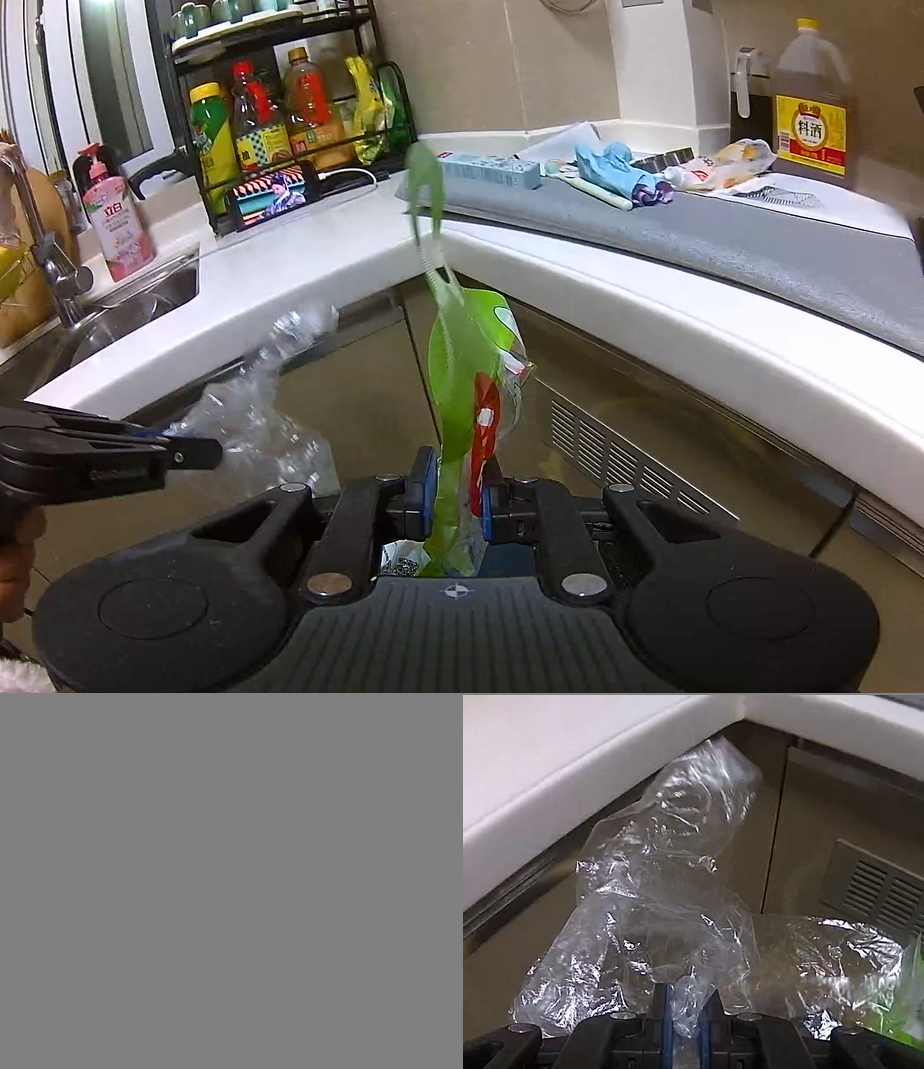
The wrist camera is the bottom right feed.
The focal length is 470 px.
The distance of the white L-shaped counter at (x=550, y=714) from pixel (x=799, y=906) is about 32.8 centimeters.
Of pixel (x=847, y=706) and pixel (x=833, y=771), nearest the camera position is pixel (x=847, y=706).
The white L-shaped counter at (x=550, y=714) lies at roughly 30.4 centimeters from the camera.
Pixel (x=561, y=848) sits 27.8 centimeters from the camera.
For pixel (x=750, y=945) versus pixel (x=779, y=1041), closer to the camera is pixel (x=779, y=1041).
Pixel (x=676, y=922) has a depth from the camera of 18.9 centimeters.
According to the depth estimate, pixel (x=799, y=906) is 50.3 centimeters from the camera.
